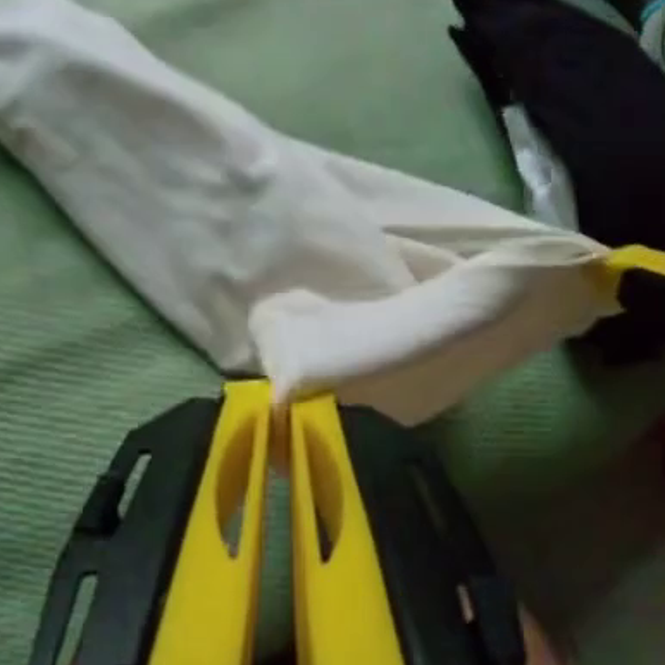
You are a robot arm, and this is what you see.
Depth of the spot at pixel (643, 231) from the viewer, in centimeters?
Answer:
Around 35.0 cm.
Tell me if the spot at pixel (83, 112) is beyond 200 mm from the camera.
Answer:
yes
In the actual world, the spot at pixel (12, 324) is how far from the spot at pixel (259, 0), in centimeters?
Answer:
Just about 41.5 cm.
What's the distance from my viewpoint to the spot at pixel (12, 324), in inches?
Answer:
Approximately 10.7 in.
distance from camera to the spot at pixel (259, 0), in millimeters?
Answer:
It's 457 mm away.
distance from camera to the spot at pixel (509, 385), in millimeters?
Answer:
Its depth is about 371 mm.
